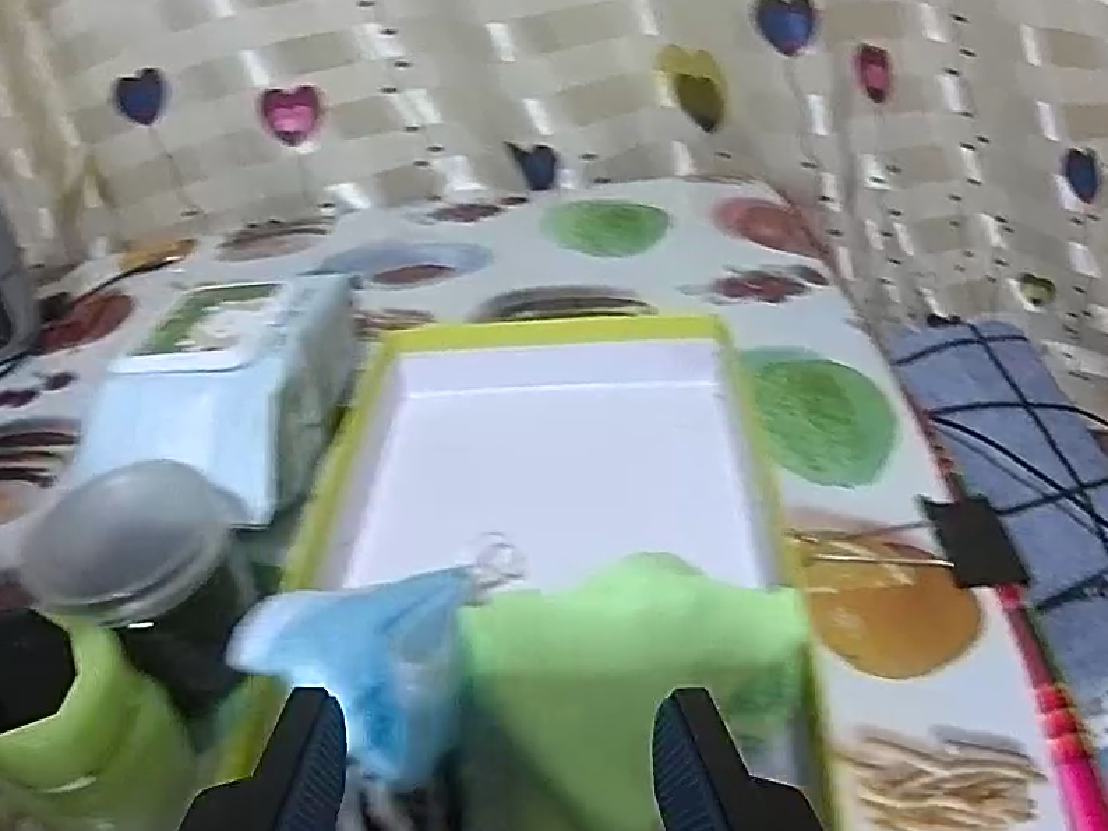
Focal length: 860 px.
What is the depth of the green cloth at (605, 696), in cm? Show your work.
Real size ≈ 6.8 cm
Endpoints: (526, 766), (731, 585)
Size in pixels = √((731 - 526)² + (766 - 585)²) = 273 px
Distance = focal length × real size / size in pixels = 860 × 6.8 / 273 = 21.4 cm
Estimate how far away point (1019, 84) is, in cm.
54.1
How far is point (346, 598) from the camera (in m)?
0.216
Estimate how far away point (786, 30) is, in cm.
50.7
